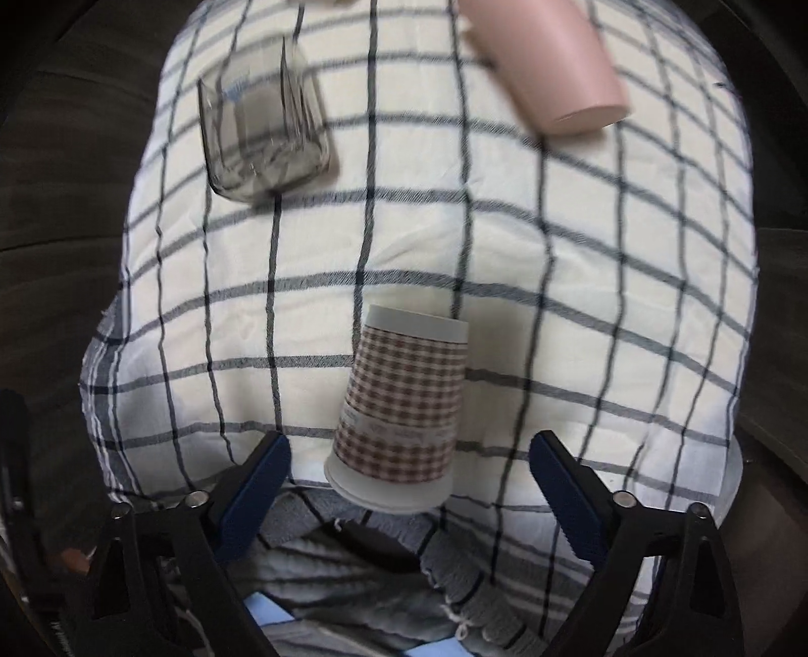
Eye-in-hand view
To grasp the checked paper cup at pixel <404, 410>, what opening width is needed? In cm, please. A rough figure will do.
6 cm
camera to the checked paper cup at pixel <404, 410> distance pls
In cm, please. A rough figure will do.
13 cm
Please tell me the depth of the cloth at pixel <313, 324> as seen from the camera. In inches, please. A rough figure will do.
7 in
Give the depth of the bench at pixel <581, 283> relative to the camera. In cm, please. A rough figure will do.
17 cm
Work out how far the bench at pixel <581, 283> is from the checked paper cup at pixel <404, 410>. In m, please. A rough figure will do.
0.13 m
